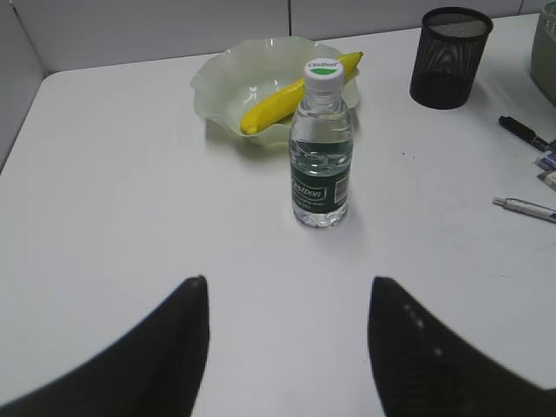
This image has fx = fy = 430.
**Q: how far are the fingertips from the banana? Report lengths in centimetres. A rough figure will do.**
44

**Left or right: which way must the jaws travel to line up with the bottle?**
right

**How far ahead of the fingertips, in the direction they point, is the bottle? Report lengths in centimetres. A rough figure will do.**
25

